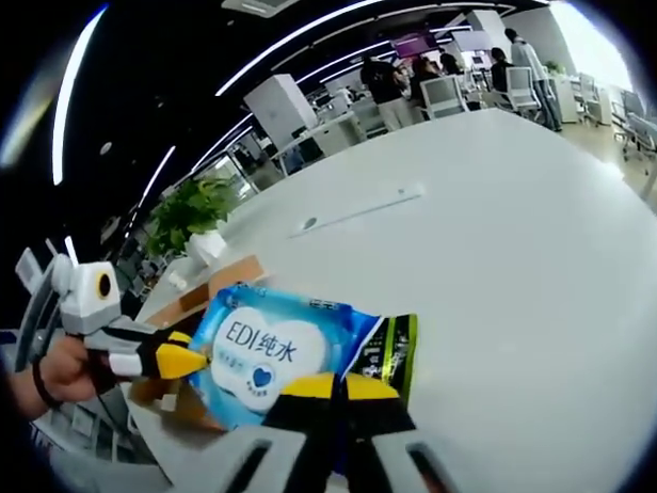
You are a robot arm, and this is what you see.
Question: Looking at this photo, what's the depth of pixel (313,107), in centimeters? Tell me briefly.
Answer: The distance between the lens and pixel (313,107) is 525.7 cm.

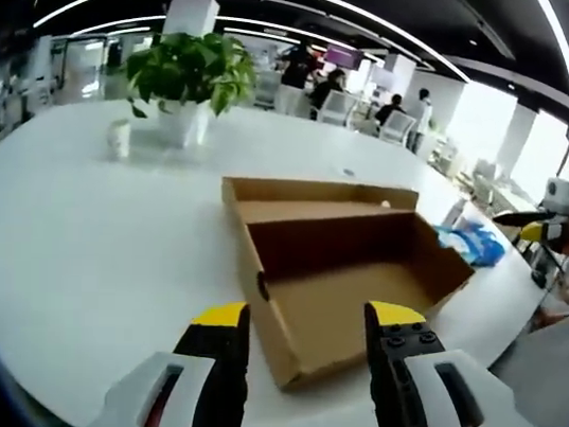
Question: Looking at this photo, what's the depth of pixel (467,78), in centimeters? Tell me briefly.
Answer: The distance between the lens and pixel (467,78) is 343.1 cm.

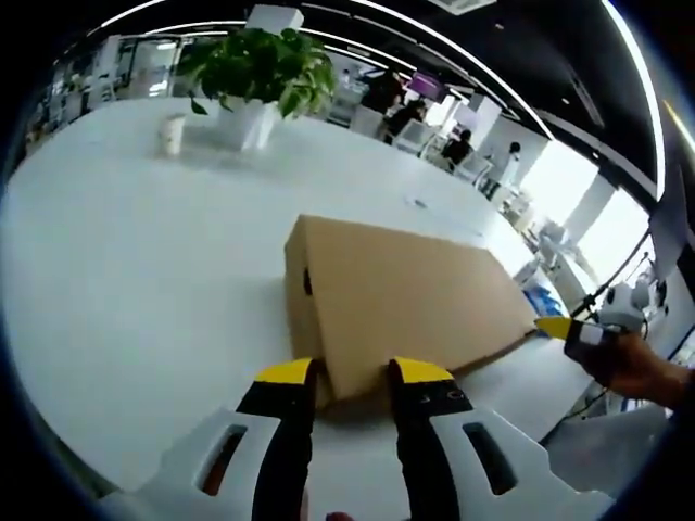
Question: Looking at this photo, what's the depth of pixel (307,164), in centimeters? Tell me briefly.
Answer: The distance between the lens and pixel (307,164) is 49.7 cm.

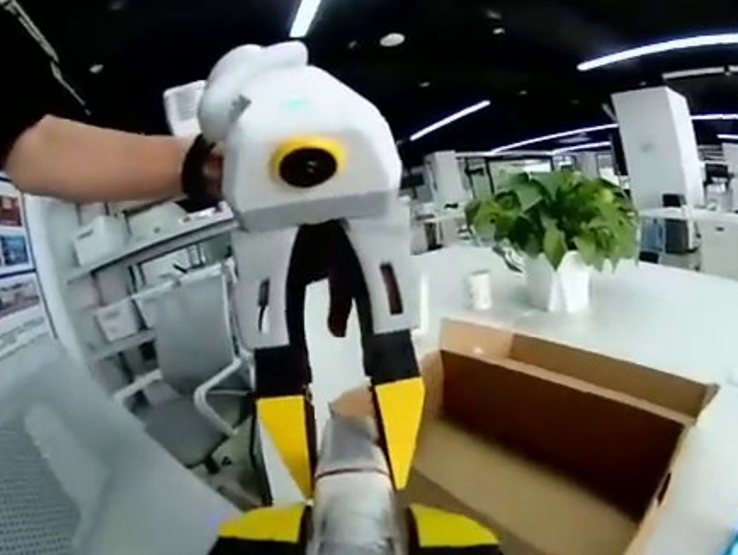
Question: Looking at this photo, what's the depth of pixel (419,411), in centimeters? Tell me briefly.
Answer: The distance between the lens and pixel (419,411) is 14.1 cm.

